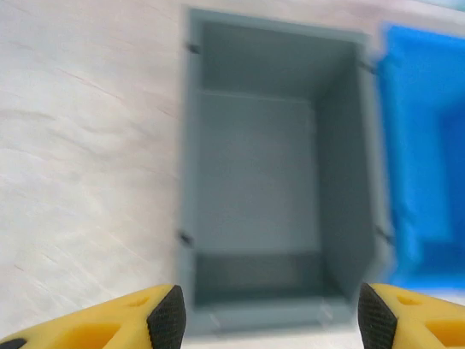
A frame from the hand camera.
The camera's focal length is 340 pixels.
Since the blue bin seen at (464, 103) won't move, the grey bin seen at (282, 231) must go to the right in the image to meet it.
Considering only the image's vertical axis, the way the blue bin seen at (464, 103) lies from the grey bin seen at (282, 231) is up.
